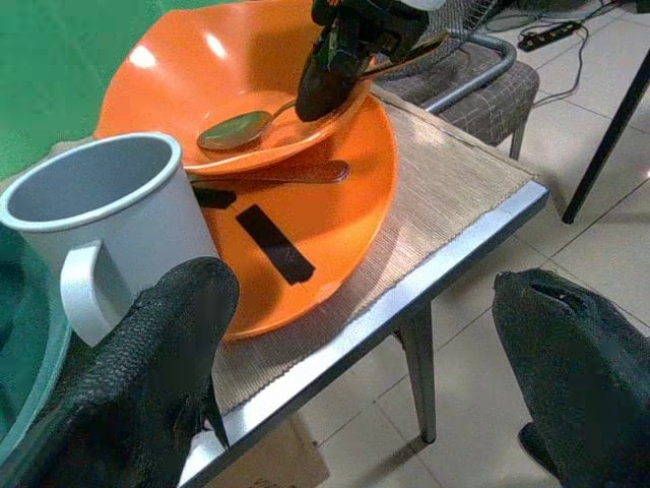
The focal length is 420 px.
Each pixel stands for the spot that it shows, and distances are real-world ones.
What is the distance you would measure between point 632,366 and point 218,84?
0.339m

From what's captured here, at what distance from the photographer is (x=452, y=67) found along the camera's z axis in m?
0.757

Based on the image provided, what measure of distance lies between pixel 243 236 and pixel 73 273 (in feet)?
0.399

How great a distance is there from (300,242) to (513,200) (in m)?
0.132

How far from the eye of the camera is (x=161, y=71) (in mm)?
319

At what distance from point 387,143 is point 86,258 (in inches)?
7.49

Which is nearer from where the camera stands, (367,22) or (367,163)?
(367,22)

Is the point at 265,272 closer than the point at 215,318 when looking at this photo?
No

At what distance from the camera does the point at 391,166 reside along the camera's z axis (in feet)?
0.869

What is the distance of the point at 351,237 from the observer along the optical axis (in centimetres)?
24.7

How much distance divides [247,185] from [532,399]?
0.802ft

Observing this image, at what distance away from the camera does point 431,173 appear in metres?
0.275

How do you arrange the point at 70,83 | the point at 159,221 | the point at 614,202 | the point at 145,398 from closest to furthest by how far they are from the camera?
the point at 145,398, the point at 159,221, the point at 70,83, the point at 614,202

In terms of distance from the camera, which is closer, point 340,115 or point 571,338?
point 571,338

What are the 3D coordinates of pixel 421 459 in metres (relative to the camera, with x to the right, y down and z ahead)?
(0.175, 0.392, 0.763)

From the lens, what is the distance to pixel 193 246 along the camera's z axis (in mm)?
206

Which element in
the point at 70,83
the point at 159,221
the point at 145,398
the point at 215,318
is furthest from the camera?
the point at 70,83

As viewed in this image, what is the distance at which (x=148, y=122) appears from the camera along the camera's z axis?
30.5cm

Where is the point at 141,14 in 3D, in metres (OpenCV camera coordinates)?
(-0.162, -0.203, 0.360)

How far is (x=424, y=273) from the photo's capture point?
9.22 inches

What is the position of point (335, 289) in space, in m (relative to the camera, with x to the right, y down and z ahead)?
(0.005, 0.023, 0.222)

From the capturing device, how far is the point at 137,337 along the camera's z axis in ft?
0.212

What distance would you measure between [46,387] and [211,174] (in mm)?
131
